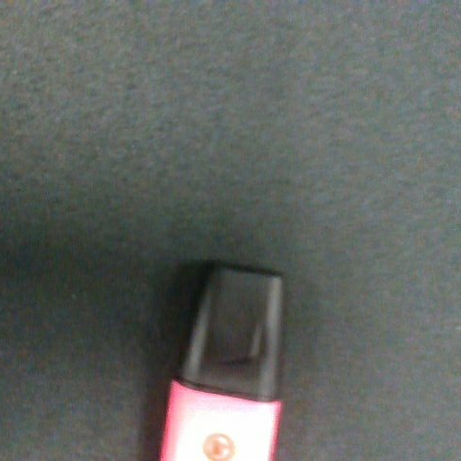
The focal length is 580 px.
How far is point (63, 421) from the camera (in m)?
0.157
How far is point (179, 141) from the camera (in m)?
0.157
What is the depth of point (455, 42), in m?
0.156
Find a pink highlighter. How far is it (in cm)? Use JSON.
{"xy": [225, 403], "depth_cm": 14.0}
